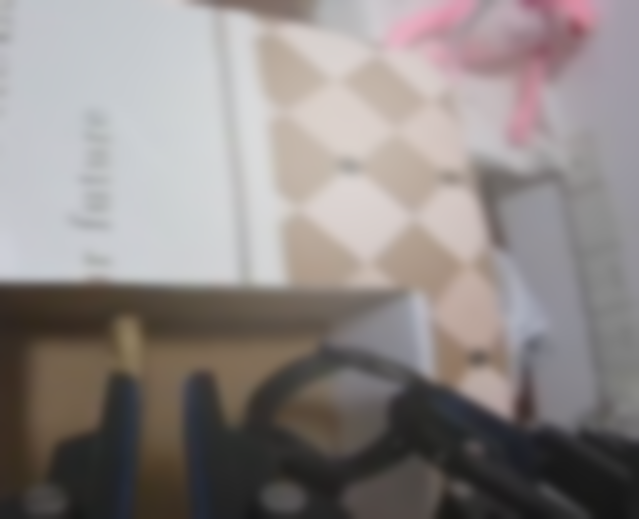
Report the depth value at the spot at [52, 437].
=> 21.5 centimetres
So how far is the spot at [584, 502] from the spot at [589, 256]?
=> 72.3 centimetres
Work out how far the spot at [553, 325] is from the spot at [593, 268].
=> 11.8 centimetres
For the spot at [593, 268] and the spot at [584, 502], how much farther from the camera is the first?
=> 63.6 centimetres
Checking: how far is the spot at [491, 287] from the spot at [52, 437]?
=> 28.6 centimetres
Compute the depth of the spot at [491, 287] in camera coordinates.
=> 37.8 centimetres
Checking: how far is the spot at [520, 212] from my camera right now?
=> 91.9 centimetres
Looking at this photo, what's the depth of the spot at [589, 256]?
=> 80.7 centimetres
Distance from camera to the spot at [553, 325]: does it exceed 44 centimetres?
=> Yes
